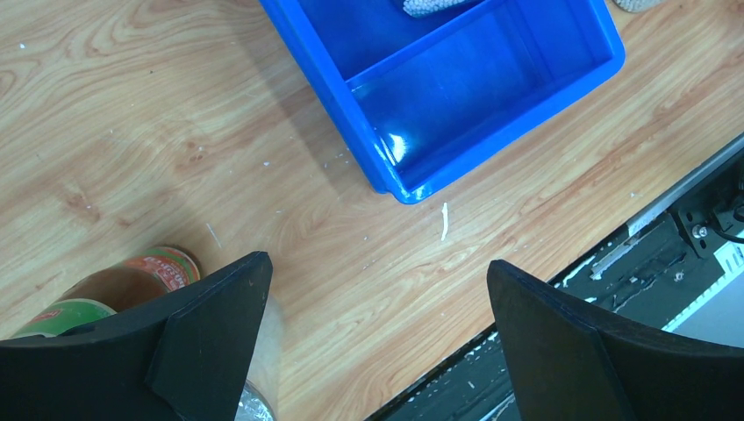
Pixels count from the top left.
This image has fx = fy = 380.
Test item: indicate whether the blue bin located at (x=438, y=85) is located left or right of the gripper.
right

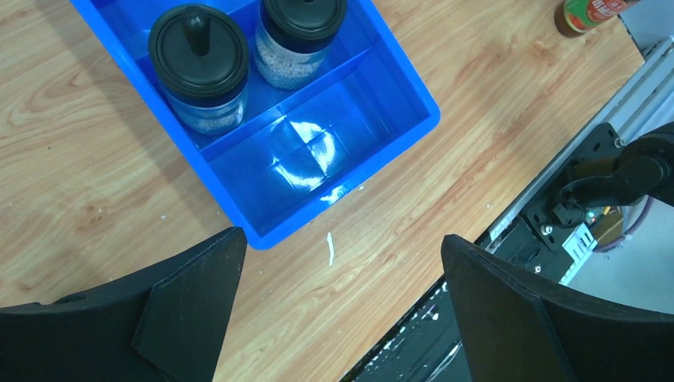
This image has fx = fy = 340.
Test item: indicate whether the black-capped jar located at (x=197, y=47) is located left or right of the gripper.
left

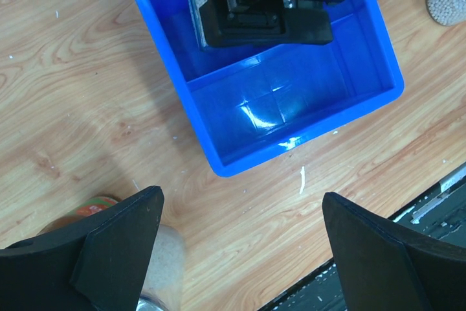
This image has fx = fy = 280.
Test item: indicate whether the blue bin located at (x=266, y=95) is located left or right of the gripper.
right

